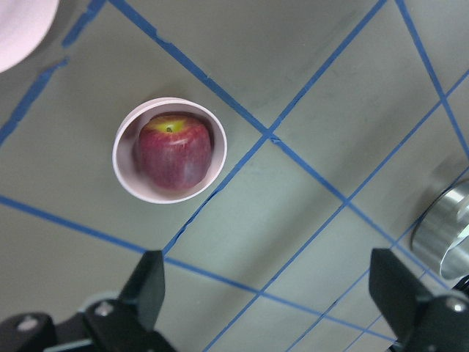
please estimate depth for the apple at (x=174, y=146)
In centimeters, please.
34 centimeters.

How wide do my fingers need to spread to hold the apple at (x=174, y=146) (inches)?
Around 3 inches, I'd say.

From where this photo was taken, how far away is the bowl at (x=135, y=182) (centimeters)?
37 centimeters, roughly.

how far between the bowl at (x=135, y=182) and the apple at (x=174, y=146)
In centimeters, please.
About 7 centimeters apart.

